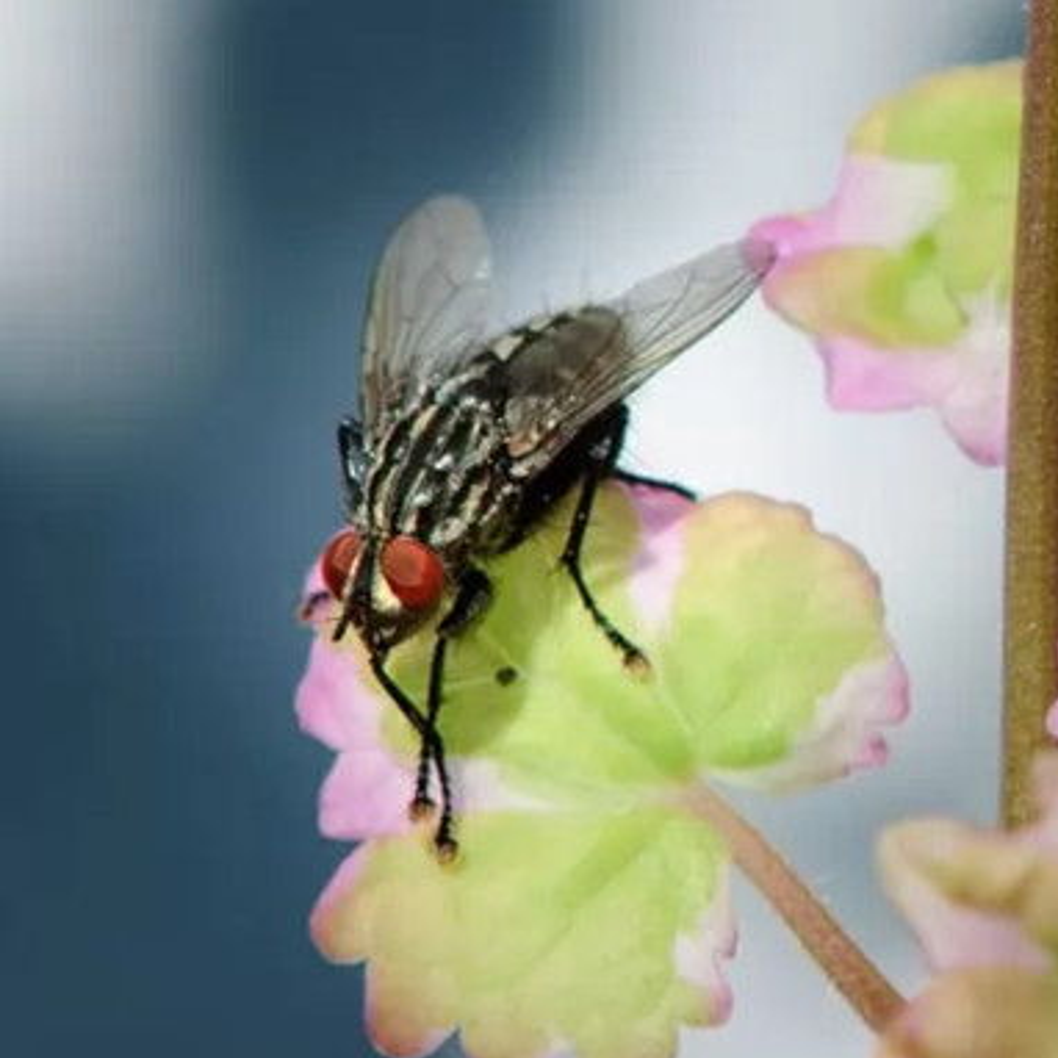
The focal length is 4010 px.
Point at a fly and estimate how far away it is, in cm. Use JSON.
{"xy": [488, 441], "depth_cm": 7.9}
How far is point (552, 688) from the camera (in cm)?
7.0
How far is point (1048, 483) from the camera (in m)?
0.064
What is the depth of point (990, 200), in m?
0.078
